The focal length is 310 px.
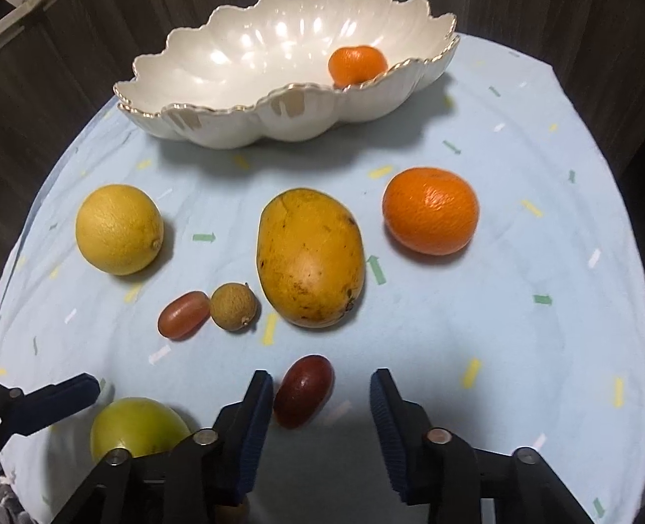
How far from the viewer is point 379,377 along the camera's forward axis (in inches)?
4.22

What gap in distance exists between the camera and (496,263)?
0.469 ft

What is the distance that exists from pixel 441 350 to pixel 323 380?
0.180 feet

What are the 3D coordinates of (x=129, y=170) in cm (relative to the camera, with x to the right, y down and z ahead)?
(-16.5, -8.4, 22.3)

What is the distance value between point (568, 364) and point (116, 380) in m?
0.241

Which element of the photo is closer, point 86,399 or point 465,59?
point 86,399

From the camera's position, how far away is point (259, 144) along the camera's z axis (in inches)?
8.26

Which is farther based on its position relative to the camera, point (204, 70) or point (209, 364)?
point (204, 70)

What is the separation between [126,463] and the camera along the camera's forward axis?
0.185ft

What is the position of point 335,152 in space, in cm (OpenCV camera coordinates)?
(0.9, -7.2, 19.6)

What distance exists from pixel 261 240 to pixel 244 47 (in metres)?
0.280

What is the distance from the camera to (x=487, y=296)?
13.6 cm

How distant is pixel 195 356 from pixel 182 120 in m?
0.127

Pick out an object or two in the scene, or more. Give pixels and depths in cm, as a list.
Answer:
- round table (542, 353): 11.6 cm
- brown longan (231, 513): 9.1 cm

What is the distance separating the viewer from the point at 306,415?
11.3 cm

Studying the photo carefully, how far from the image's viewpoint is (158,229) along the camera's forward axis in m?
0.160

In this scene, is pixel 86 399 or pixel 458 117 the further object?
pixel 458 117

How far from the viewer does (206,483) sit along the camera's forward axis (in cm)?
5.7
